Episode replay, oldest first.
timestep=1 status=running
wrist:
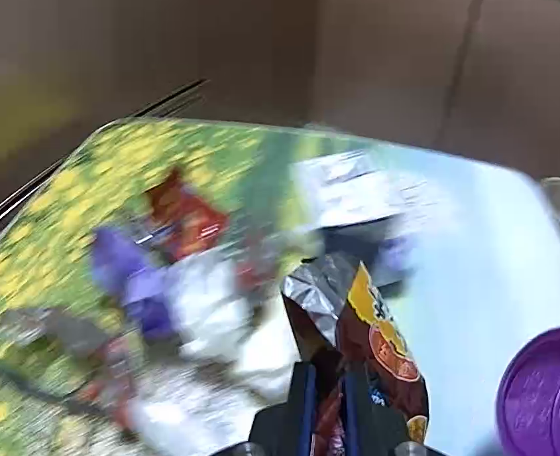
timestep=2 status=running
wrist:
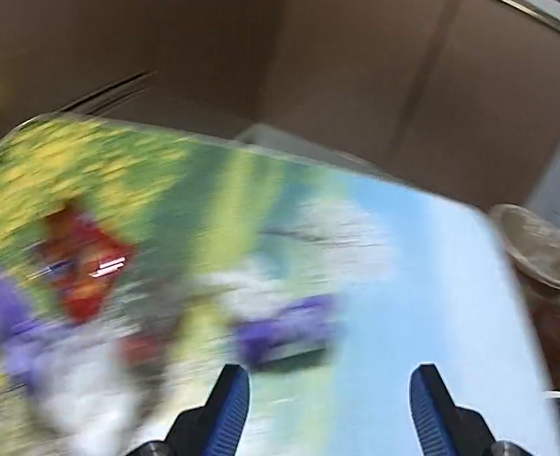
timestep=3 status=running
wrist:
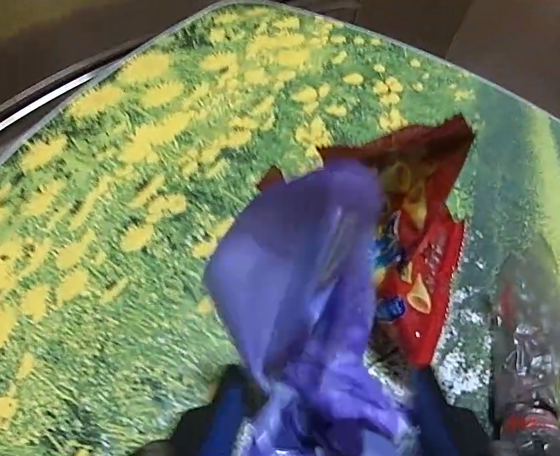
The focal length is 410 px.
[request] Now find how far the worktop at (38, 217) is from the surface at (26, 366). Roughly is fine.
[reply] ~3 inches
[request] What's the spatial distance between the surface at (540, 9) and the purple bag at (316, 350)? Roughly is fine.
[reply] ~44 inches
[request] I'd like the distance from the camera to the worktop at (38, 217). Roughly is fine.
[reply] ~6 inches
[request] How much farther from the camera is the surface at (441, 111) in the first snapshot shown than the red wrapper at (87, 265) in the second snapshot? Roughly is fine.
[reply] 35 inches
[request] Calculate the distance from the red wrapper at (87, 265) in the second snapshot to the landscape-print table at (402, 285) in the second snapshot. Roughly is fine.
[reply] ~10 inches
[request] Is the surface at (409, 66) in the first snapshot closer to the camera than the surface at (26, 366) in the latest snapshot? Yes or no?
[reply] no
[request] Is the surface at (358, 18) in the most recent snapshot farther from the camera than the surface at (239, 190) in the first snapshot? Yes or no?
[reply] yes
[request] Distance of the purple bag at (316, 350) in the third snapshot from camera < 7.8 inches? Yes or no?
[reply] yes
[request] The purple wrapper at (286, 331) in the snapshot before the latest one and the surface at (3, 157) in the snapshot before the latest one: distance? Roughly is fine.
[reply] ~14 inches
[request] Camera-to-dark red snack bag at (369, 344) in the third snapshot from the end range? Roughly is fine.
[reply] ~5 inches
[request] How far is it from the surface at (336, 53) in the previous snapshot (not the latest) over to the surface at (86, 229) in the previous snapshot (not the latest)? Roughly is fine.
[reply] ~40 inches
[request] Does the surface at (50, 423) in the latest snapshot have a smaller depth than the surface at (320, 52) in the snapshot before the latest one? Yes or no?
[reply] yes
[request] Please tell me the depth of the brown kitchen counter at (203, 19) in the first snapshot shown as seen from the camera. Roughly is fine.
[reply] ~27 inches
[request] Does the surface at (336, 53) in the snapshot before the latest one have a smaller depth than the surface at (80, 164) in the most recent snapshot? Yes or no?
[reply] no
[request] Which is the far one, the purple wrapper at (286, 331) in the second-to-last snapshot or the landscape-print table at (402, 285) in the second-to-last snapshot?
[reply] the landscape-print table
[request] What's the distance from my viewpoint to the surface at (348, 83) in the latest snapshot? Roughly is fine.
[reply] ~10 inches
